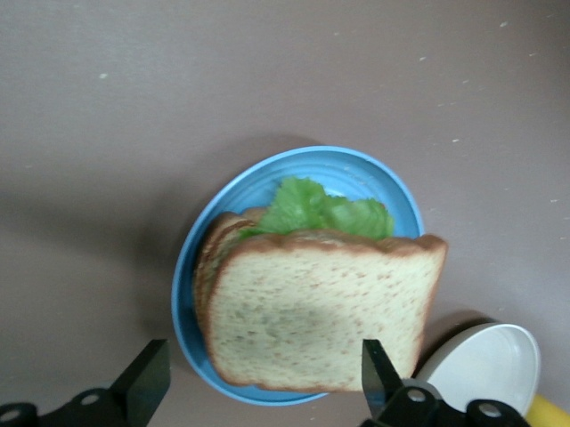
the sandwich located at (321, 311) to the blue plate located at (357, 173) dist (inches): 4.2
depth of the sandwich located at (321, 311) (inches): 7.6
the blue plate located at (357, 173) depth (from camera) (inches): 9.8
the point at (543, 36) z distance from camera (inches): 12.3
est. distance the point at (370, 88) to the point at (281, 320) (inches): 7.1
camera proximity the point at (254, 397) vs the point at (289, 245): point at (289, 245)
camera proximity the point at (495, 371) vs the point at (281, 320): point at (281, 320)
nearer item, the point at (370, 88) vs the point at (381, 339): point at (381, 339)
